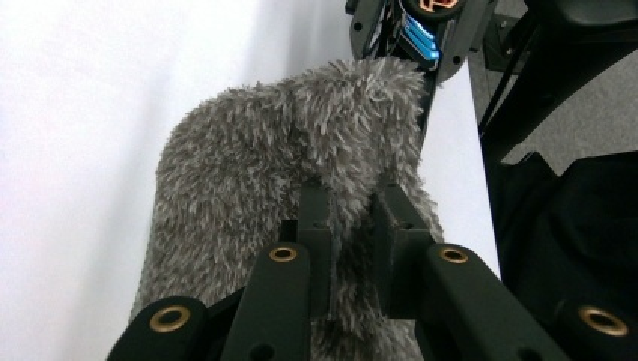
The scene depth at the point at (x=291, y=42) is 9.2 in.
The point at (x=291, y=42) lies at a distance from the point at (x=80, y=251) of about 7.2 in.
The distance between the lens and the point at (x=80, y=251) is 6.5 in.
The distance between the camera and the point at (x=116, y=182) comes out to 7.1 in.
The distance between the camera and the point at (x=85, y=178) comes out to 7.0 in.
For the point at (x=429, y=190) versus the point at (x=331, y=39), closer to the camera is the point at (x=429, y=190).
From the viewpoint of this photo, the point at (x=623, y=149) is 45.6 in away.
